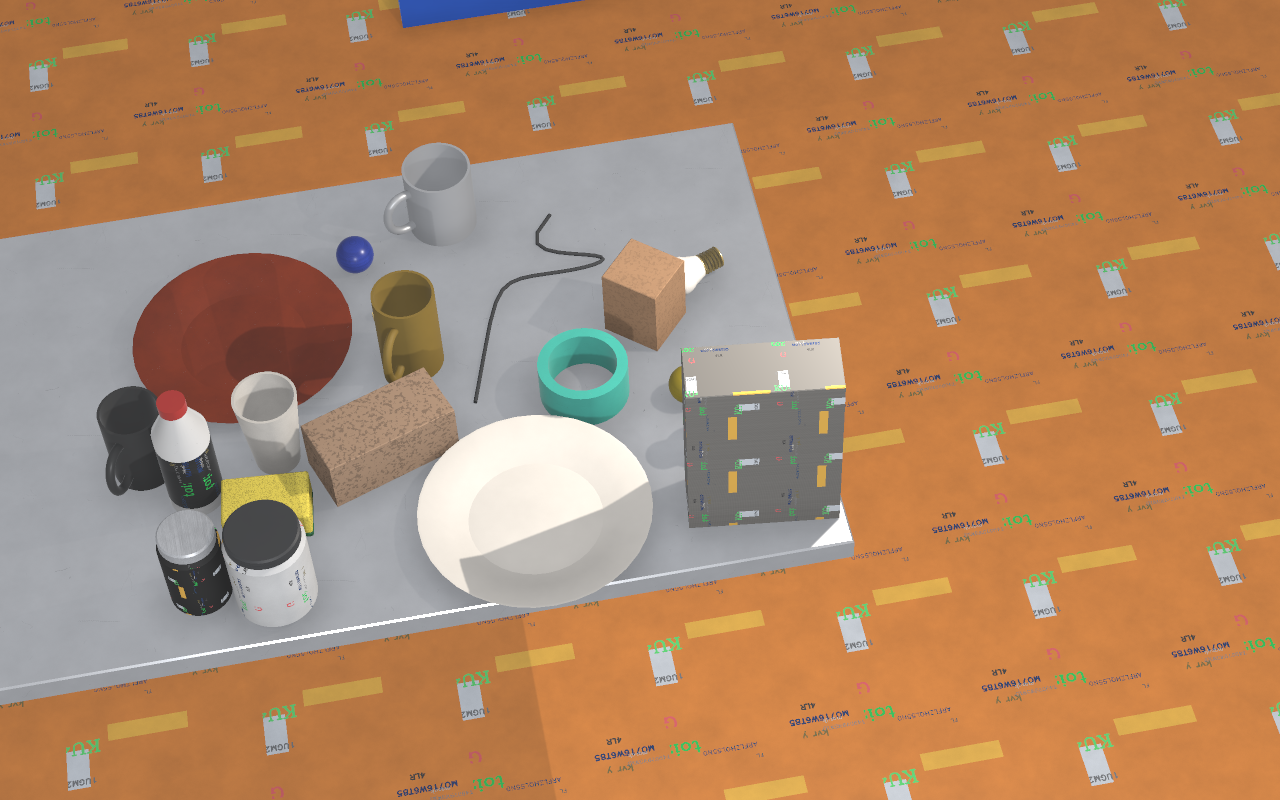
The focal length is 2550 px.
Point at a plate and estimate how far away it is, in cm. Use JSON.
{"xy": [534, 511], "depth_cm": 272.2}
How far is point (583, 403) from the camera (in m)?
2.763
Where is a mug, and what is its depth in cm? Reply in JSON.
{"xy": [130, 439], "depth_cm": 268.9}
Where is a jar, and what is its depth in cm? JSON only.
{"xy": [193, 562], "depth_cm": 258.2}
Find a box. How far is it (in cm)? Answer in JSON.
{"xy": [763, 431], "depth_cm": 257.9}
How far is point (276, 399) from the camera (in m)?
2.746
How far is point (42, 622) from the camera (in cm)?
266.1
